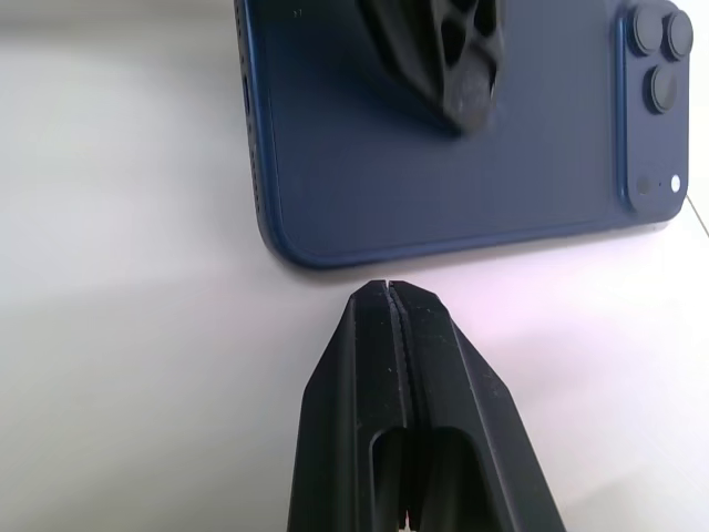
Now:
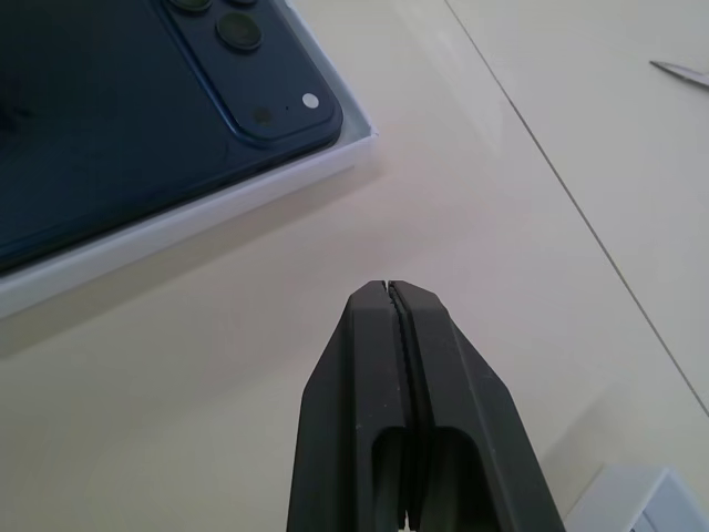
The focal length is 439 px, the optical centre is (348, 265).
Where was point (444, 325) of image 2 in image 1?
on the gripper
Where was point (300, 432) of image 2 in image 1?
on the gripper
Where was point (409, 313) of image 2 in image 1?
on the gripper
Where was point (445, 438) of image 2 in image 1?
on the gripper
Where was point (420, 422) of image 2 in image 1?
on the gripper
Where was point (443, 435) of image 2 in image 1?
on the gripper
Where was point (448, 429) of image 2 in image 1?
on the gripper
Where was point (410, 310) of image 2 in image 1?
on the gripper
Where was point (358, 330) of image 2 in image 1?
on the gripper
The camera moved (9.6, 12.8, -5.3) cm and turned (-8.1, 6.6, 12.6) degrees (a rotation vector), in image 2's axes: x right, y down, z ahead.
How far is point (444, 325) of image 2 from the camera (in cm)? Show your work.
Match in image 1: it moves with the camera, so can't triangulate
Depth by eye ≈ 7.4 cm
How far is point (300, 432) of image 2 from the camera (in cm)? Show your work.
Match in image 1: it moves with the camera, so can't triangulate
Depth by eye ≈ 6.2 cm
